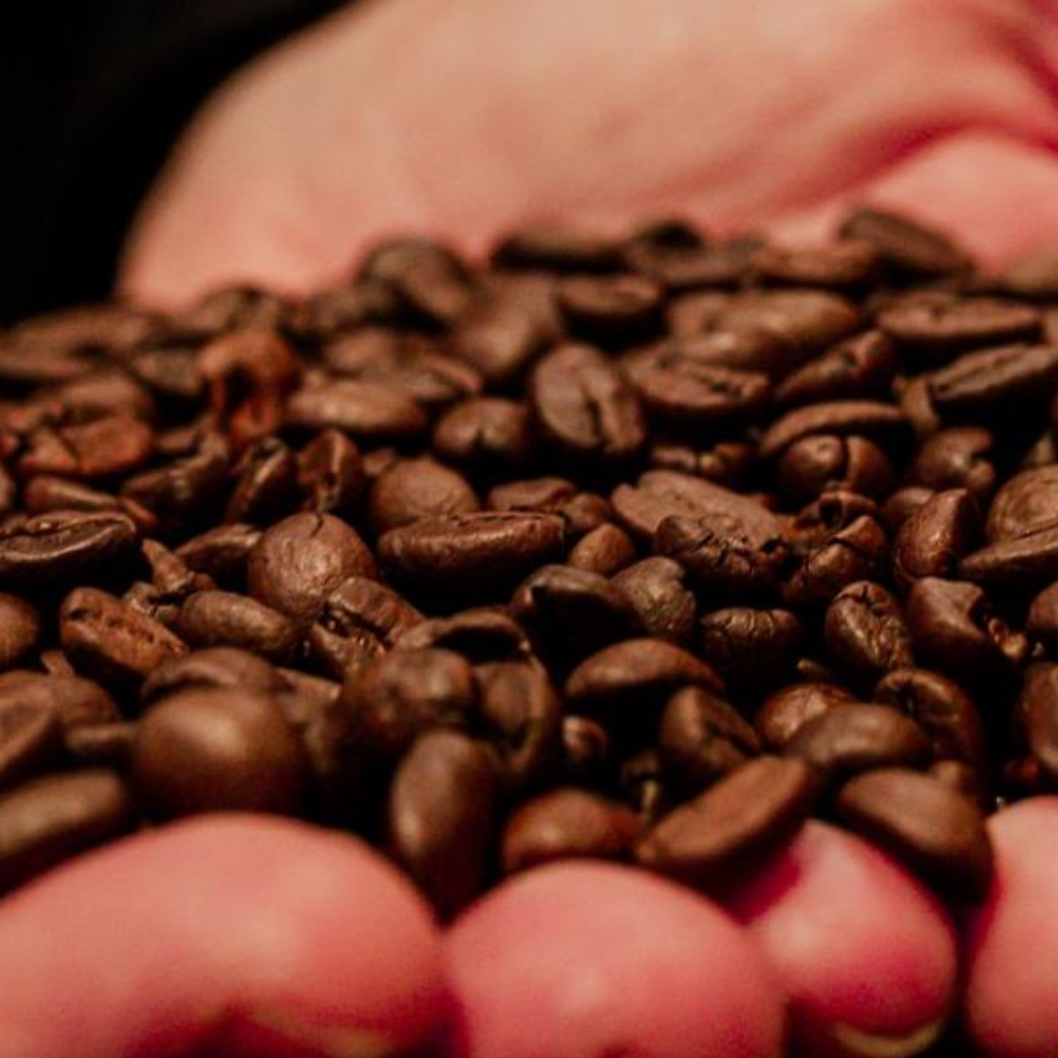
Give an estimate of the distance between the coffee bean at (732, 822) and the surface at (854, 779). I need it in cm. 1.1cm.
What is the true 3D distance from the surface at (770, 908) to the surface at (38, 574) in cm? 5.2cm.
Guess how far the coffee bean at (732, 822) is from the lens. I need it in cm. 11.1cm.
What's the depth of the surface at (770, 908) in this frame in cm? 11.1cm.
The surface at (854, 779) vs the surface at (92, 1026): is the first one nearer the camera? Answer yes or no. No.
